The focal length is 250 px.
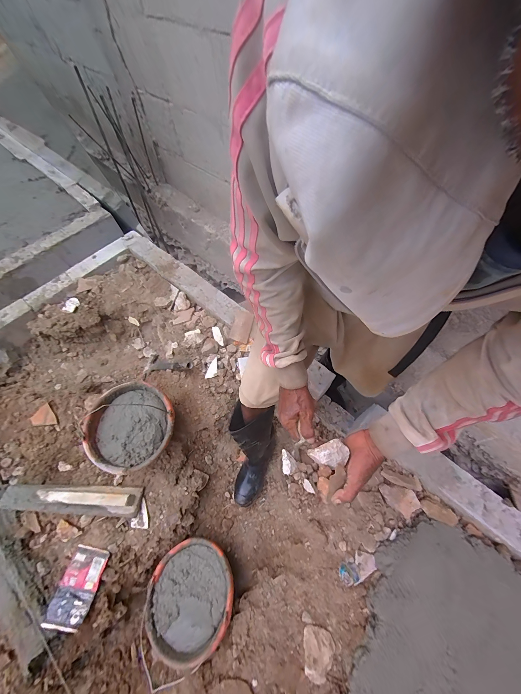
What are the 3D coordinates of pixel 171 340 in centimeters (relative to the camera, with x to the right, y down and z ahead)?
(-38.2, -2.6, 106.5)

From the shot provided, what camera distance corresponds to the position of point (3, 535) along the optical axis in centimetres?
72.4

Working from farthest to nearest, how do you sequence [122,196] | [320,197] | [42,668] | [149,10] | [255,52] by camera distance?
[122,196] → [149,10] → [42,668] → [255,52] → [320,197]

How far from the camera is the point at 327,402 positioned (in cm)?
105.1

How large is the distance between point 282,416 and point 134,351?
3.102ft

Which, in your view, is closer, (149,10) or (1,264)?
(149,10)

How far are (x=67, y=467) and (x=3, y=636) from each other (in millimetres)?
389

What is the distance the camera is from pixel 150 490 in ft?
2.574

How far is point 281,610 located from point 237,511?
29.7 centimetres

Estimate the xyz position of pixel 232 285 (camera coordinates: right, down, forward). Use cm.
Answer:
(-15.4, -33.6, 137.3)

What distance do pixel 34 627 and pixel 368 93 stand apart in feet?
3.757

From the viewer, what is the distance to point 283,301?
1.366ft

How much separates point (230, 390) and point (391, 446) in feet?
1.956

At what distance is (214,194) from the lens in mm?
1198

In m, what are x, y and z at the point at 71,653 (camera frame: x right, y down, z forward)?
(-0.488, 0.793, 0.637)

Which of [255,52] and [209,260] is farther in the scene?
[209,260]

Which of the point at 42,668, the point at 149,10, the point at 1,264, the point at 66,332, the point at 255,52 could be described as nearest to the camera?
the point at 255,52

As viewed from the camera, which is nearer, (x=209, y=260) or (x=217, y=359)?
(x=217, y=359)

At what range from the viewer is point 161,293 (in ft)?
3.772

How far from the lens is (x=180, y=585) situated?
69.8 centimetres

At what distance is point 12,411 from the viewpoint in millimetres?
926

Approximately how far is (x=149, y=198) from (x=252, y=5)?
1.597 metres
